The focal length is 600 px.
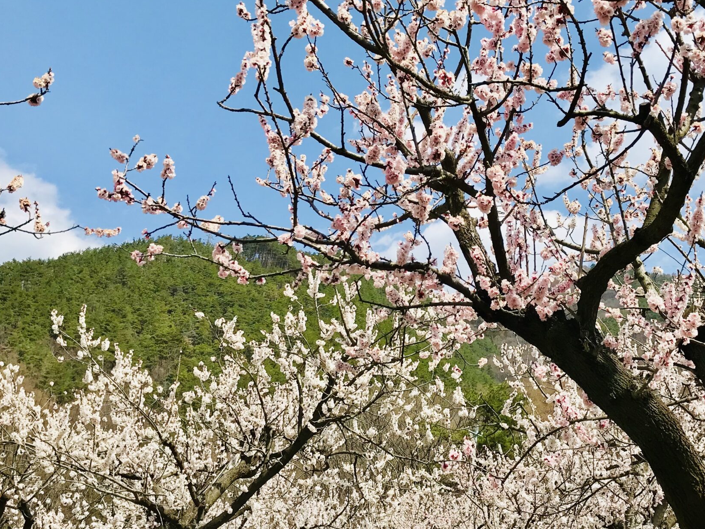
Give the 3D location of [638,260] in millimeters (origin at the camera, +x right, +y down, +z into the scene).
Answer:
(2829, -41, 5620)

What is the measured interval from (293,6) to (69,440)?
39.5 feet

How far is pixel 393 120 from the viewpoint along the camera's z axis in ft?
15.0

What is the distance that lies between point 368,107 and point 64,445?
9755 mm

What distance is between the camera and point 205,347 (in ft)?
117

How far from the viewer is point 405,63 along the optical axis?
4121mm

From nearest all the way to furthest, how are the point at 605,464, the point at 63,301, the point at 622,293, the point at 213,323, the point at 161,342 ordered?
the point at 622,293
the point at 213,323
the point at 605,464
the point at 161,342
the point at 63,301

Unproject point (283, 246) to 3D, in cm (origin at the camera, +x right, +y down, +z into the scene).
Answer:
(-45, -12, 415)

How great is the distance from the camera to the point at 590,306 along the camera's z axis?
13.1ft

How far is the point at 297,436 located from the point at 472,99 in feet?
17.1

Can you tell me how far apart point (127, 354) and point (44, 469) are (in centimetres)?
297

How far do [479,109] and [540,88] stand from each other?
61 cm

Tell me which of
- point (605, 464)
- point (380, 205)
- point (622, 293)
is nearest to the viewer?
point (380, 205)

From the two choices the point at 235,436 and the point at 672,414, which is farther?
the point at 235,436

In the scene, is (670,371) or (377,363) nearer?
(377,363)

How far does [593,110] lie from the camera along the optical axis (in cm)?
317

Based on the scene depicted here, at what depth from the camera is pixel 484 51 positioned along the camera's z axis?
4153 mm

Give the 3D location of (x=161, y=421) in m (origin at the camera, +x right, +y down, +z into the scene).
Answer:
(-3.87, 3.26, 13.01)

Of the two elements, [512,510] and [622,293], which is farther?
[512,510]

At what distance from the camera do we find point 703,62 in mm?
3039

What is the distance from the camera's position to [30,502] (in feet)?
30.4

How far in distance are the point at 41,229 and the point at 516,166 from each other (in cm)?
304

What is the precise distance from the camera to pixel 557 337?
159 inches
